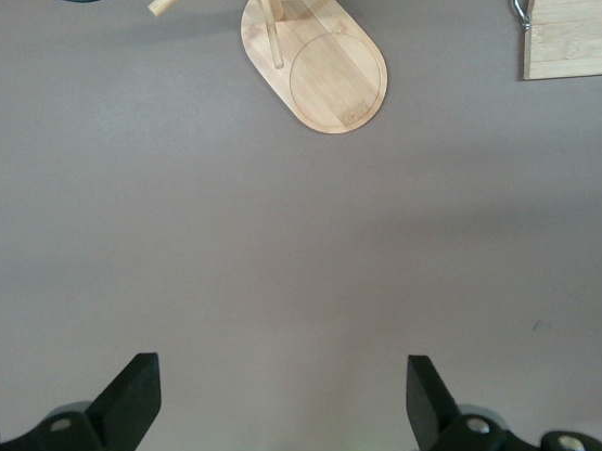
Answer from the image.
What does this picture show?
A mostly bare grey surface is seen from above, with a rounded wooden base, part of a wooden piece with a metal handle, and two black gripper fingers at the edges.
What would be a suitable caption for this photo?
Light wooden items sit at the far side of a plain grey surface, with two black gripper fingers in the foreground.
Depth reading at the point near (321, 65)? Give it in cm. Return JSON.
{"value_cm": 54.9}
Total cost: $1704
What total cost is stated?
$1704
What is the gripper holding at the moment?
Nothing
